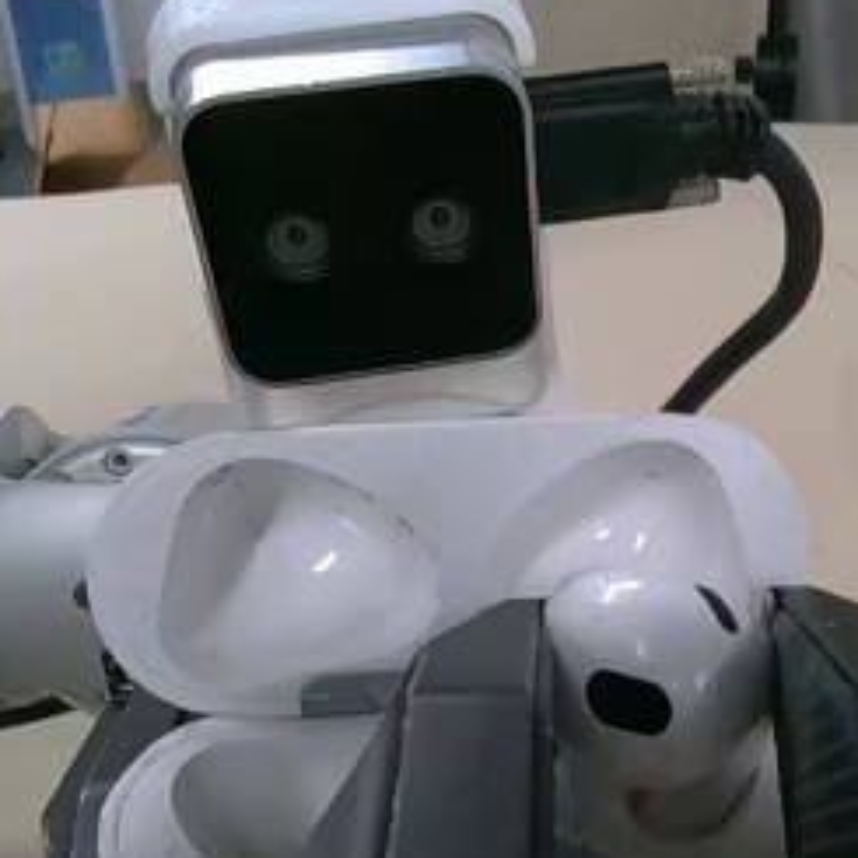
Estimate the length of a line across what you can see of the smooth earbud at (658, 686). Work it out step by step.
Physical size ~ 1.5 cm
Edge pixels: (658, 576), (658, 793)
Size in pixels = 793 - 576 = 217 px
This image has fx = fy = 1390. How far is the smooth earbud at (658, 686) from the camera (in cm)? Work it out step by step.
Depth = focal length * physical size / size in pixels = 1390 * 1.5 / 217 = 9.6 cm
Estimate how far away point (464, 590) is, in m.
0.11
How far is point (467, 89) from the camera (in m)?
0.15
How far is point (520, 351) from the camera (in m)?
0.18
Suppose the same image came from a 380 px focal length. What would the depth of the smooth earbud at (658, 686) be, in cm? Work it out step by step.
Depth = focal length * physical size / size in pixels = 380 * 1.5 / 217 = 2.6 cm
